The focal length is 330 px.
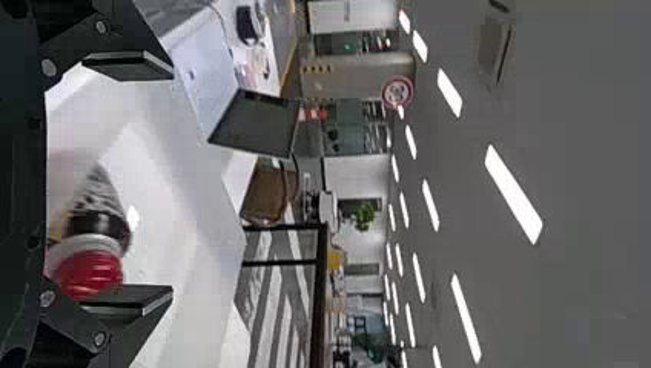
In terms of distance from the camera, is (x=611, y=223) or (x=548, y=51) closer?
(x=611, y=223)

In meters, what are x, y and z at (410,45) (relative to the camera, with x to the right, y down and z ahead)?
(2.179, -3.547, 8.505)

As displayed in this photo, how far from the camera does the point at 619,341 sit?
212.9 centimetres

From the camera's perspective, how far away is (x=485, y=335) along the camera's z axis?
4.222 m

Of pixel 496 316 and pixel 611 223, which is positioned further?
pixel 496 316

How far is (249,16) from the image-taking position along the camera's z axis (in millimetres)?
1230

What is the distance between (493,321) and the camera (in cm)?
398.0

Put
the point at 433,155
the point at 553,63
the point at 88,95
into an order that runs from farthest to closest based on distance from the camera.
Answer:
the point at 433,155, the point at 553,63, the point at 88,95

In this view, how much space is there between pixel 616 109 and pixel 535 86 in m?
0.944

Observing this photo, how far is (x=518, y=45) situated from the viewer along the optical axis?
3186 mm

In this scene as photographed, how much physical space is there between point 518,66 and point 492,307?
9.161ft

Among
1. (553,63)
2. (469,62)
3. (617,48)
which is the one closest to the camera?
(617,48)

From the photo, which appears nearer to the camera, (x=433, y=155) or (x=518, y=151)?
(x=518, y=151)

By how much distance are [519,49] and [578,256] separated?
195.6 cm

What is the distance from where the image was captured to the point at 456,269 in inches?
208.53

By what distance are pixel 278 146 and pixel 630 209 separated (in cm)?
226.1

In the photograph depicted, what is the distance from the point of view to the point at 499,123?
3644mm

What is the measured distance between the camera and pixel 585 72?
90.76 inches

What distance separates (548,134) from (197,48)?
2.889 meters

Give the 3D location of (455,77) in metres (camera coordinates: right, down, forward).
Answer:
(1.995, -1.631, 5.104)

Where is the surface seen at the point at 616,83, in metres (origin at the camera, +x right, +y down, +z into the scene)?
(1.818, -0.623, 2.060)

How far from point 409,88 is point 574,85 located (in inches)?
94.09

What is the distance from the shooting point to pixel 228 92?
1100 millimetres
